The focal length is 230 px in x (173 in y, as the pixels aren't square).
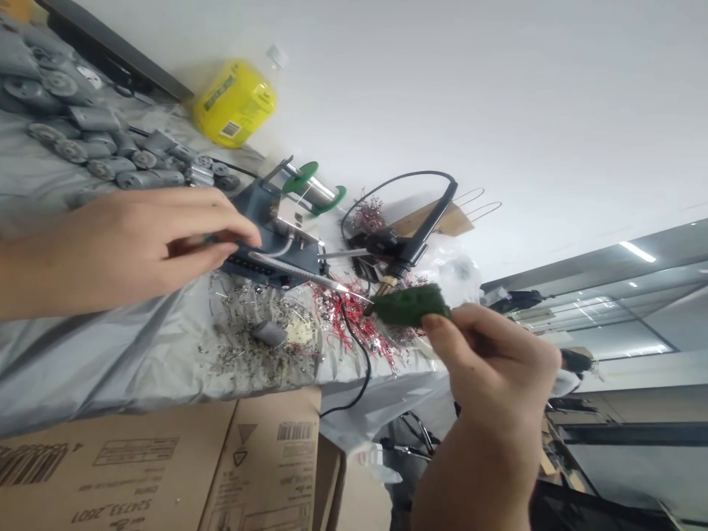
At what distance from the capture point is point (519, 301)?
1782 millimetres

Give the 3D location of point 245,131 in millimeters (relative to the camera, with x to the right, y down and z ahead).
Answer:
(-196, -319, 395)

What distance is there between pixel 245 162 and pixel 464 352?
1.721ft

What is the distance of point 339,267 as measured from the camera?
19.31 inches

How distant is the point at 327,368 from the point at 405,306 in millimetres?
175

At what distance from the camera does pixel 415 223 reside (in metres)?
0.746

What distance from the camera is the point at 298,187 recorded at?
12.67 inches

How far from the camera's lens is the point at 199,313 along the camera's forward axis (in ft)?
0.662

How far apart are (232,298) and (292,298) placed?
8.4 centimetres

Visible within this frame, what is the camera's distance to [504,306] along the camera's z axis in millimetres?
1828

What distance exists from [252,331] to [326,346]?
0.113m

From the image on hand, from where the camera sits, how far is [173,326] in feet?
0.587

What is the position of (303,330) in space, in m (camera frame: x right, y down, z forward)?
(-0.066, 0.111, 0.298)

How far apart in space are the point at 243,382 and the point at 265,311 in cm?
9.4

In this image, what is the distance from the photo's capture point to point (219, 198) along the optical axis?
15.0cm

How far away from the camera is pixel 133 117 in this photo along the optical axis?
0.263m

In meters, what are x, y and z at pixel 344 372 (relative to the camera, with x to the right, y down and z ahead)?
(-0.014, 0.186, 0.308)
